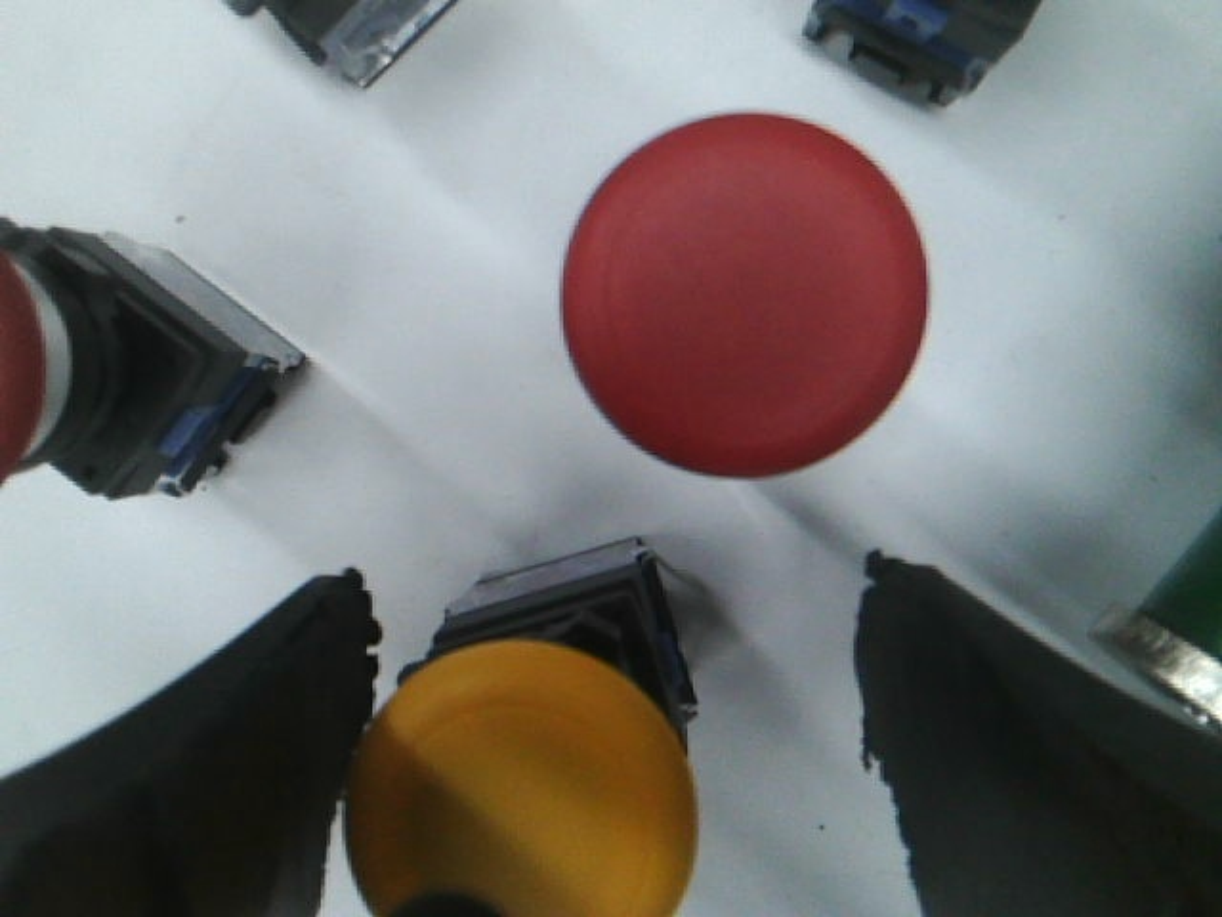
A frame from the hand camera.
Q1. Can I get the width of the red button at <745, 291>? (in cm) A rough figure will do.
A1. roughly 4 cm

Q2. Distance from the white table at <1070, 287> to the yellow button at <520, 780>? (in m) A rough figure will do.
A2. roughly 0.13 m

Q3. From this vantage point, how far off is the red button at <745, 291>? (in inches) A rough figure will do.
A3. roughly 4 in

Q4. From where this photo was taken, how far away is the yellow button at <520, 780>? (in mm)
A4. roughly 99 mm

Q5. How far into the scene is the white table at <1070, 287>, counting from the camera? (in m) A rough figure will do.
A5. roughly 0.17 m

